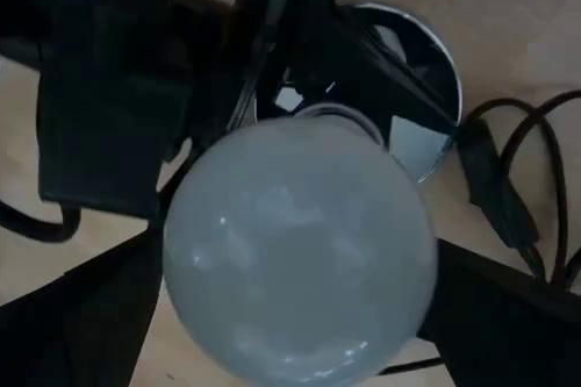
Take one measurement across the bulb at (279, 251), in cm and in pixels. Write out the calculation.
True size ~ 5.4 cm
Edge pixels: (164, 251), (435, 251)
Apparent size = 435 - 164 = 271 px
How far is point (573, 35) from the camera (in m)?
0.17
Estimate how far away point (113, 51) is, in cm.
9.0
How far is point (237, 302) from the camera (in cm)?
6.7
